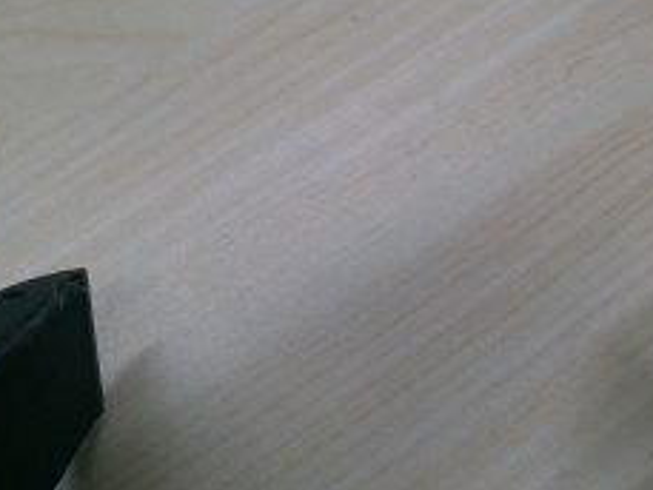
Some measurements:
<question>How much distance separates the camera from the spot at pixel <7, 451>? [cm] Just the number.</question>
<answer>6.4</answer>
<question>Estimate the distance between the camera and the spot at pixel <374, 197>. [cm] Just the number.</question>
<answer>11.5</answer>
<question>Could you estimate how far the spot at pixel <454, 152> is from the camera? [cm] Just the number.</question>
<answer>11.9</answer>
